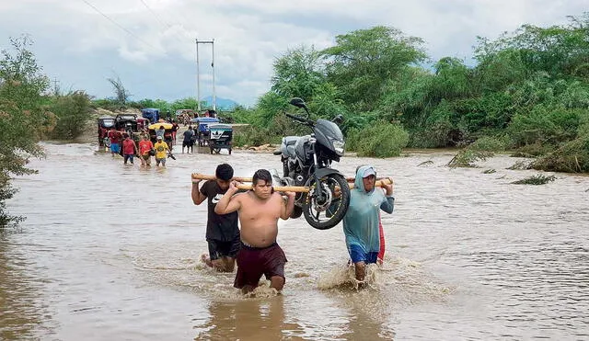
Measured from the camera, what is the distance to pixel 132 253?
10.3m

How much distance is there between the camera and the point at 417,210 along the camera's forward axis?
49.4 ft

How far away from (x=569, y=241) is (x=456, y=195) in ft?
21.7

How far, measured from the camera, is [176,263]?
376 inches

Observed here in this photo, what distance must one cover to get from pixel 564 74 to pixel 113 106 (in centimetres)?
4328

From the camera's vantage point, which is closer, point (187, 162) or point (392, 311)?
point (392, 311)

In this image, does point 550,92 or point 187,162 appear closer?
point 187,162

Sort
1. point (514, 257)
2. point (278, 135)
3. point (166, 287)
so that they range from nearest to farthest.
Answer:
point (166, 287)
point (514, 257)
point (278, 135)

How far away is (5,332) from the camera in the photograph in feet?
20.1

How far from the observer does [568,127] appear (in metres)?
31.1

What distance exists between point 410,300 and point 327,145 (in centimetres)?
220

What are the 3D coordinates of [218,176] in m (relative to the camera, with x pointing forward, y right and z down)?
(7.90, -0.81, 0.06)

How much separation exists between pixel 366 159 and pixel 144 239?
2189 centimetres

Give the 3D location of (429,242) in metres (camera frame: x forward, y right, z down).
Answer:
(11.41, 2.06, 1.10)

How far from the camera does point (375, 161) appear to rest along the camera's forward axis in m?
30.8

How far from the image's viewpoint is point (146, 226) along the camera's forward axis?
12.9 metres

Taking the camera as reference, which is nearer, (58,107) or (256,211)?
(256,211)

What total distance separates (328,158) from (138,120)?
31.3 meters

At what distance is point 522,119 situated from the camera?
33.6 meters

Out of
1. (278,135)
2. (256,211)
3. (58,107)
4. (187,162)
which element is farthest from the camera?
(58,107)

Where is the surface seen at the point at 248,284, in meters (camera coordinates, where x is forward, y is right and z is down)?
(7.28, -0.45, 1.12)

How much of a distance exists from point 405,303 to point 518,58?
3678 cm

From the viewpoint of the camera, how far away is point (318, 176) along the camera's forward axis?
7.95 metres
